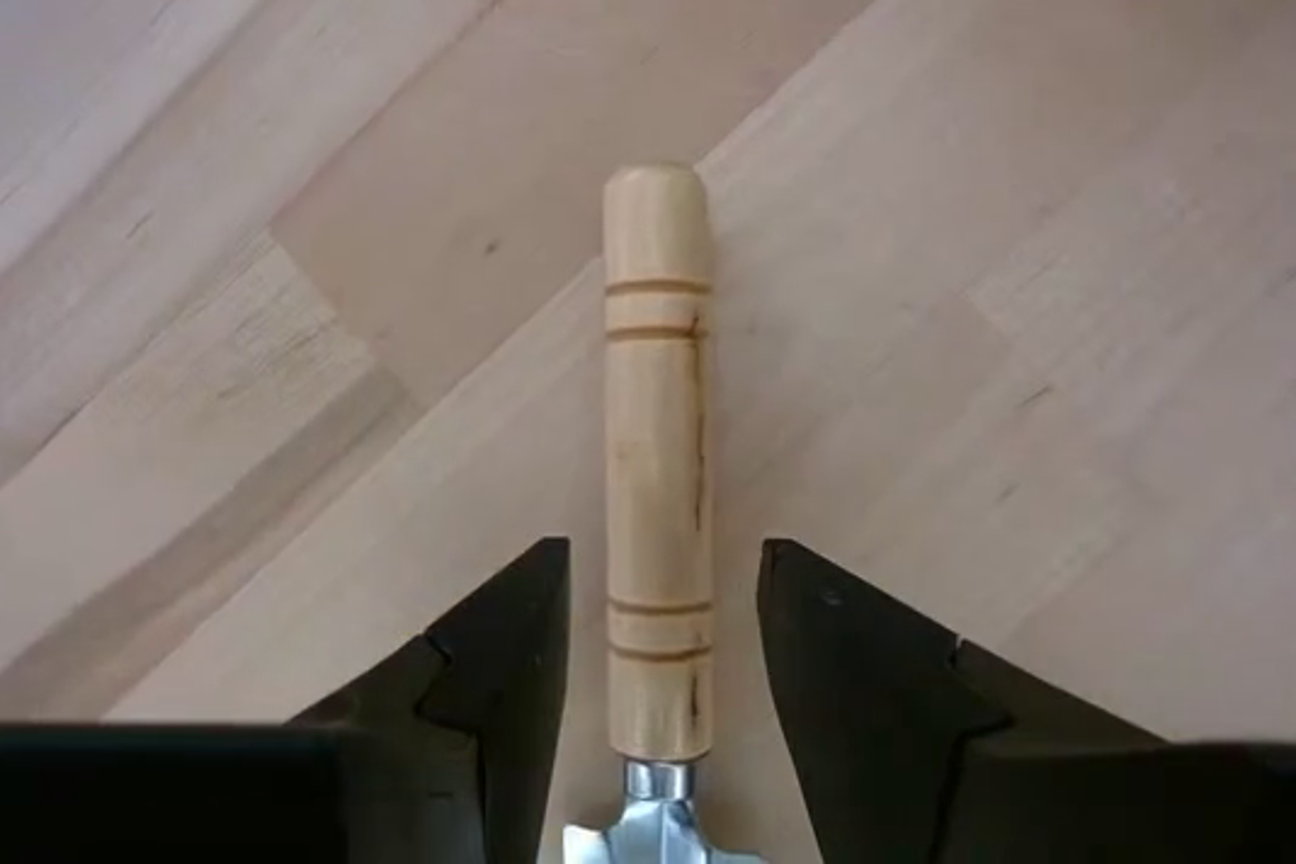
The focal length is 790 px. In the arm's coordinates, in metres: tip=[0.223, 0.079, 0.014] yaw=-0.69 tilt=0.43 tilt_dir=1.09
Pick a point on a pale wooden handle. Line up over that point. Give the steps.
Pale wooden handle: pixel (656, 428)
Where the gripper would land: (663, 564)
Error right in the picture ≈ -0.001 m
Error up in the picture ≈ 0.020 m
Picture right, in the arm's axes = (cos(yaw), sin(yaw)) = (cos(-0.69), sin(-0.69)) = (0.771, -0.637)
Picture up, in the arm's axes = (-sin(yaw), cos(yaw)) = (0.637, 0.771)
Move = error right · picture right + error up · picture up = -0.001 · (0.771, -0.637) + 0.020 · (0.637, 0.771) = (0.012, 0.016) m
New position = tip + move = (0.223, 0.079) + (0.012, 0.016) = (0.235, 0.095) m
Distance to move = √(0.012² + 0.016²) = 0.02000 m
Lined up before moving (within 0.02 m)? 0.02000 ≥ 0.02, so no
